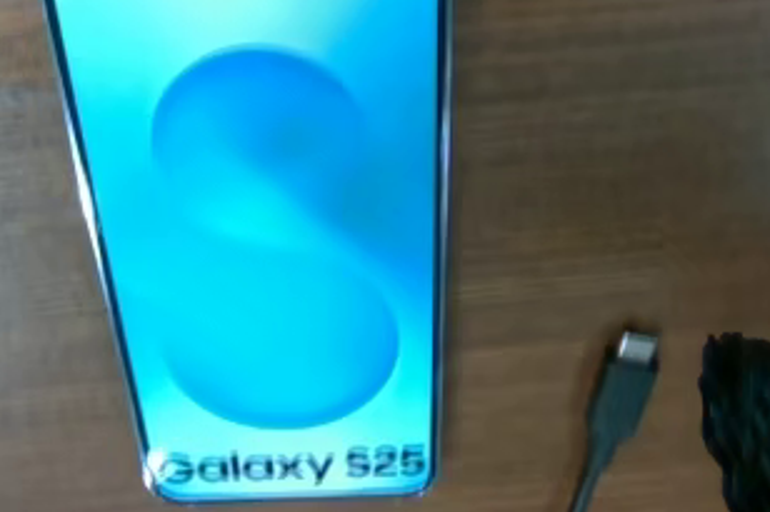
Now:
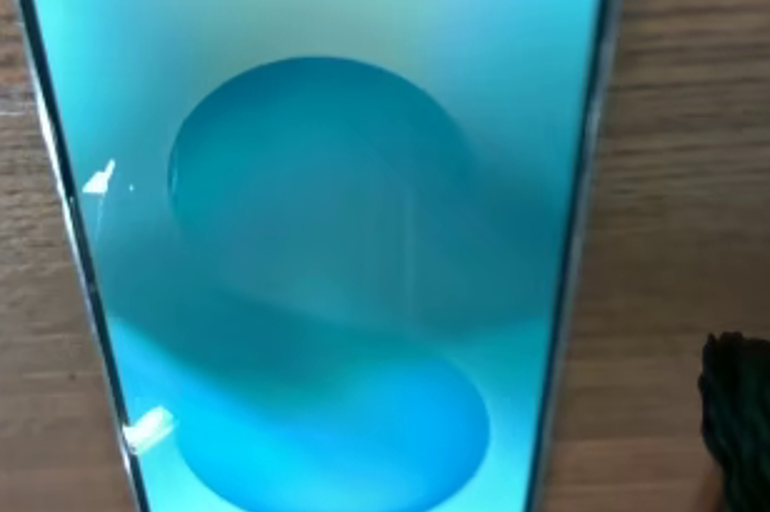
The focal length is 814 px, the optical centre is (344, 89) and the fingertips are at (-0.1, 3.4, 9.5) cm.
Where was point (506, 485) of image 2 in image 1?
[415, 386]
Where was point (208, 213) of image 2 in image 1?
[181, 165]
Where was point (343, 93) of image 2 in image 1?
[271, 75]
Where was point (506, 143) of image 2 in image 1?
[386, 109]
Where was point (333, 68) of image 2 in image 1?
[263, 57]
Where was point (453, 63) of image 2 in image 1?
[345, 51]
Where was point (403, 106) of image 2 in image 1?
[313, 82]
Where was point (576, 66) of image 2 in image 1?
[430, 54]
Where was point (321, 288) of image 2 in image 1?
[264, 222]
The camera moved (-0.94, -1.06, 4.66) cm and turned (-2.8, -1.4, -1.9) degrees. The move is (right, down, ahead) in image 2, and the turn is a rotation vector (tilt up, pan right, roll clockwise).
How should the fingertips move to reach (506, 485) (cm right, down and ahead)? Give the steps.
Match in image 1: (415, 386)
Lens distortion: small
Corrected for the turn = (415, 386) rotated by (2.8, 1.4, 1.9) degrees = (425, 345)
Shift in y = 345 - 485 = -140 px
Pixels from centre = 345 - 89 = 256 px
Depth = (focal length * move down - pixels from centre * move ahead) / shift = (814 * (-1.06) - 256 * 4.66) / (-140) = (-862.84 - 1192.96) / (-140) = -2055.8 / (-140) = 14.7 cm
Right of the camera = (x - centre x) * depth / focal length = (506 - 344) * 14.7 / 814 = 2.9 cm
Down from the camera = (y - centre y) * depth / focal length = (485 - 89) * 14.7 / 814 = 7.2 cm
From the fingertips = (right, down, depth) - fingertips = (2.9, 7.2, 14.7) - (-0.1, 3.4, 9.5) = (3.0, 3.8, 5.2) cm
Between the fingers? no
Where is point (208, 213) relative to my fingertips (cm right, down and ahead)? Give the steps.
Match in image 1: (181, 165)
Lens distortion: small
Corrected for the turn = (181, 165) rotated by (2.8, 1.4, 1.9) degrees = (200, 120)
Shift in y = 120 - 213 = -93 px
Pixels from centre = 120 - 89 = 31 px
Depth = (focal length * move down - pixels from centre * move ahead) / shift = (814 * (-1.06) - 31 * 4.66) / (-93) = (-862.84 - 144.46) / (-93) = -1007.3 / (-93) = 10.8 cm
Right of the camera = (x - centre x) * depth / focal length = (208 - 344) * 10.8 / 814 = -1.8 cm
Down from the camera = (y - centre y) * depth / focal length = (213 - 89) * 10.8 / 814 = 1.6 cm
From the fingertips = (right, down, depth) - fingertips = (-1.8, 1.6, 10.8) - (-0.1, 3.4, 9.5) = (-1.7, -1.8, 1.3) cm
Between the fingers? no
